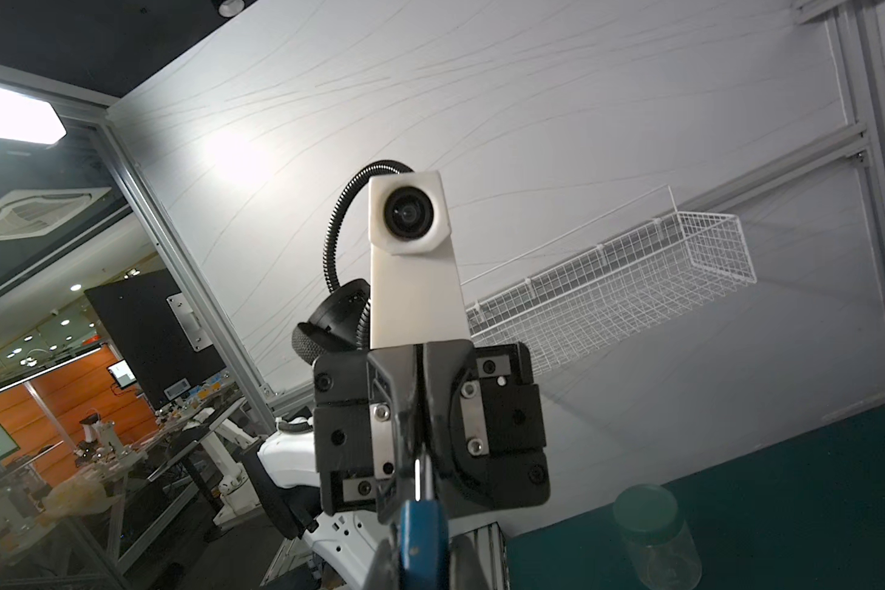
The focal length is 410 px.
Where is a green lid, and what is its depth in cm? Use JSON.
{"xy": [646, 512], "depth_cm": 54.0}
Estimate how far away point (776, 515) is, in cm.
57.6
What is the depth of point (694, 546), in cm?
53.8
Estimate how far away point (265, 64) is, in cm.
62.8
